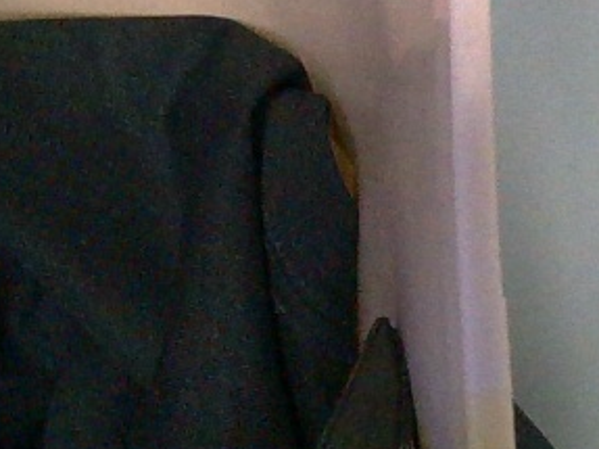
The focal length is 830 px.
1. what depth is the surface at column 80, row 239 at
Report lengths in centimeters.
19.6
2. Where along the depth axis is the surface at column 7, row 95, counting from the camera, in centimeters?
19.9
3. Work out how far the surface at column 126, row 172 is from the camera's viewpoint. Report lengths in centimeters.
19.2
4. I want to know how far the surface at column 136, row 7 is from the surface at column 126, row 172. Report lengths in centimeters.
3.8
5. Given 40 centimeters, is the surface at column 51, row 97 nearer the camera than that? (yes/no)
Yes.
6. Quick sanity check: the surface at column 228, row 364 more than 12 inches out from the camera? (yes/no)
No.
